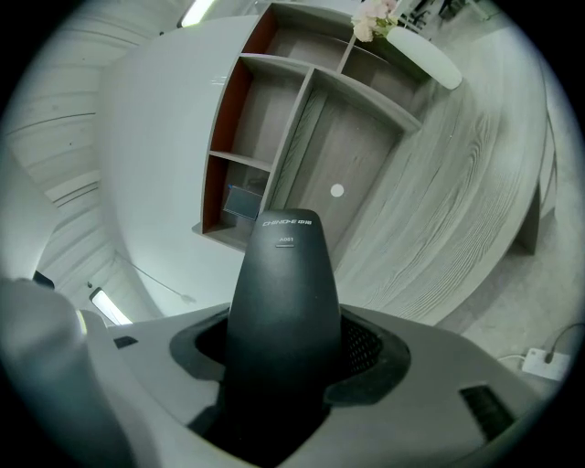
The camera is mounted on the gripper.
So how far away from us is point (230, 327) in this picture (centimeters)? 7.2 cm.
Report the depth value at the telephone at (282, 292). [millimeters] 86 mm.
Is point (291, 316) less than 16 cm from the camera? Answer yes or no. Yes.
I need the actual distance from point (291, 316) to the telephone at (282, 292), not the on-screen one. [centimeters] 1.6 cm.
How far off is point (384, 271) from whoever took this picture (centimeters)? 28.5 cm.
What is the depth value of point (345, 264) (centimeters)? 47.2 cm.
